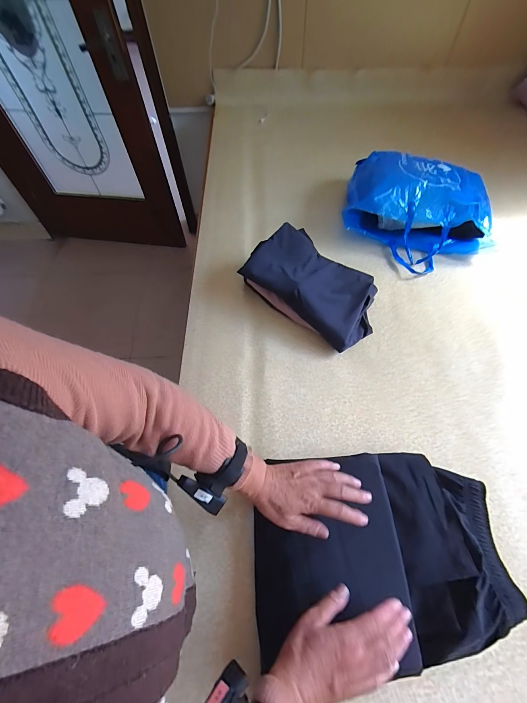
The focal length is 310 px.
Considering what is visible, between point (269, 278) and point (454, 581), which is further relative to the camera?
point (269, 278)

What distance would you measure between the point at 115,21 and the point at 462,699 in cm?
181.0

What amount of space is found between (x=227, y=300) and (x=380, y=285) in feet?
1.363

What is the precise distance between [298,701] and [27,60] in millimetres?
2063

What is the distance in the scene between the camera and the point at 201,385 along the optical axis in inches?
27.32

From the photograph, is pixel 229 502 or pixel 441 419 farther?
pixel 441 419

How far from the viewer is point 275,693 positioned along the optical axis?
0.337 metres

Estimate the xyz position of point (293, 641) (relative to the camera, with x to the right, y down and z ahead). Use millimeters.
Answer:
(36, 354, 382)

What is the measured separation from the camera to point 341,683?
1.175 feet

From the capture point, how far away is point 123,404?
308 millimetres

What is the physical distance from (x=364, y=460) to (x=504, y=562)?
0.274m

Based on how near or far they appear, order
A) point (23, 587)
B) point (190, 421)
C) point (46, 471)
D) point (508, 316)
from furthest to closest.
point (508, 316) → point (190, 421) → point (46, 471) → point (23, 587)

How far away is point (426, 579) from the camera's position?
19.20 inches

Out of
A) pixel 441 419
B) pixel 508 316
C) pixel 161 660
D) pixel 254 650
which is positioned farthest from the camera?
pixel 508 316

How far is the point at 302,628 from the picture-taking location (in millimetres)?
390

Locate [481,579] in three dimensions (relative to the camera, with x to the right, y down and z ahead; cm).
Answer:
(32.9, 34.4, 47.1)

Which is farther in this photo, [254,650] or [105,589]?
[254,650]

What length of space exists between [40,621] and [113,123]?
1703mm

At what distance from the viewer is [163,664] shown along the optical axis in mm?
200

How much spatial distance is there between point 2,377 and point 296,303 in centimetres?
63.4

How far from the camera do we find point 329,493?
474 millimetres

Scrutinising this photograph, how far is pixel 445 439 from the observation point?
0.636 m

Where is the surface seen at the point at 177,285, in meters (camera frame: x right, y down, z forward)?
(-0.493, -0.373, 1.780)
